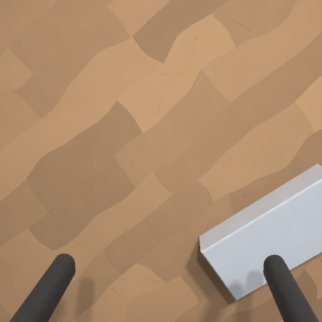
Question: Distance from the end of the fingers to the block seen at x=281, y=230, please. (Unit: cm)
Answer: Looks like 7.5 cm.

